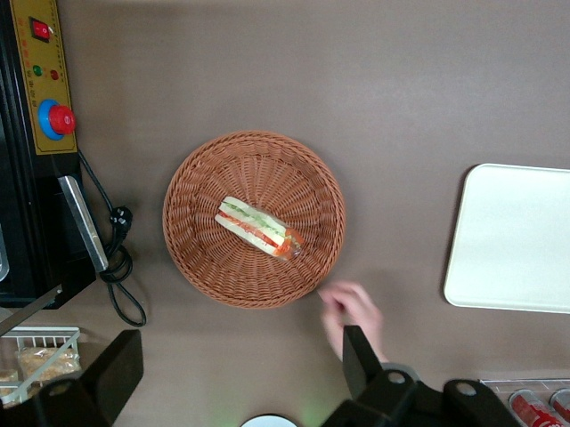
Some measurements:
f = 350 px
The distance from the camera to point x=434, y=303 is 64.5 cm.
The distance from point x=36, y=173 to point x=88, y=410 is 49.5 cm.
The real-world distance between point x=81, y=286 and point x=556, y=199 is approximately 82.5 cm.
Depth-wise, of point x=333, y=92 and point x=36, y=173, the nearer is point x=36, y=173.
The range from the camera to point x=88, y=410 is 8.7 cm.
The camera sees point x=81, y=286 at a depth of 57.1 cm.
The range from the camera to point x=510, y=60 is 54.9 cm.
From where the picture was taken, point x=556, y=199 is about 59.9 cm away.
